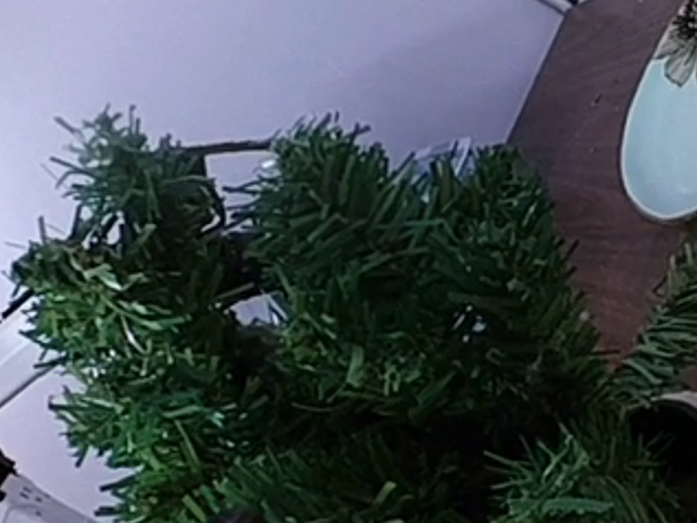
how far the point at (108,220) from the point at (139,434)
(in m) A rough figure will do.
It's about 0.05 m.

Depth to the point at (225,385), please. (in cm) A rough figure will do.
It's 18 cm away.

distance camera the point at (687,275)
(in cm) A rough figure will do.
I'd estimate 25 cm.

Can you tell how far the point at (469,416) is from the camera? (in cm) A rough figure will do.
Roughly 18 cm.

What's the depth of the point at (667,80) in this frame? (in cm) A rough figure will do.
Roughly 47 cm.

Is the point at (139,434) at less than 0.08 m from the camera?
no

